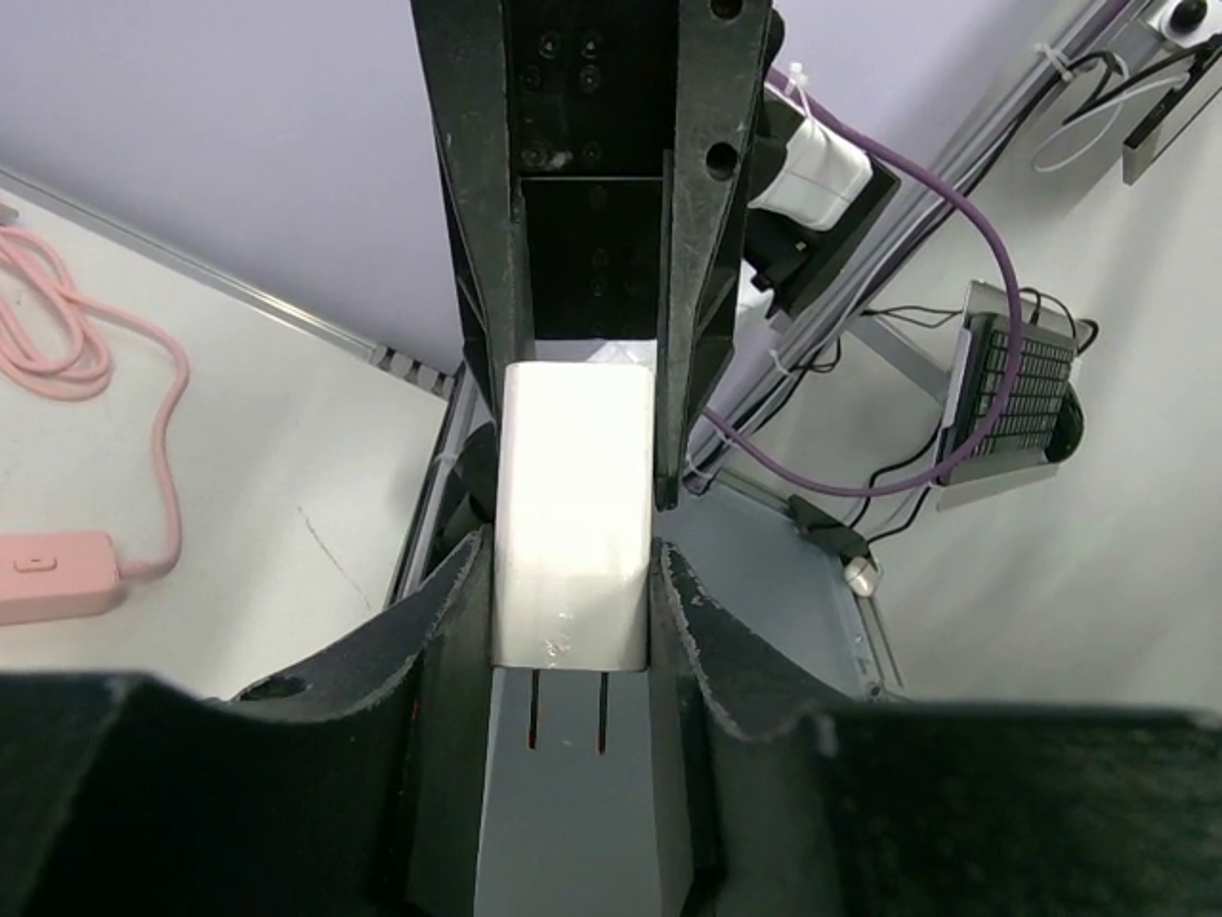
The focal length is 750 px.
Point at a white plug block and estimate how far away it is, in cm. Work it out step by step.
Pixel: (575, 486)
Endpoints: (497, 513), (652, 519)
Size in pixels = √((652 - 497)² + (519 - 513)²) = 155 px
Physical size ≈ 3.1 cm
Depth = focal length · physical size / size in pixels = 750 · 3.1 / 155 = 15.0 cm
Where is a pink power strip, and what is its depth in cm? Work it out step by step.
Pixel: (62, 574)
Endpoints: (56, 534), (61, 618)
Size in pixels = √((61 - 56)² + (618 - 534)²) = 84 px
Physical size ≈ 4.8 cm
Depth = focal length · physical size / size in pixels = 750 · 4.8 / 84 = 42.9 cm
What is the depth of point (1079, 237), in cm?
84.6
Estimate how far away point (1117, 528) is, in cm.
115.2
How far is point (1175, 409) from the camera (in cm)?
100.2
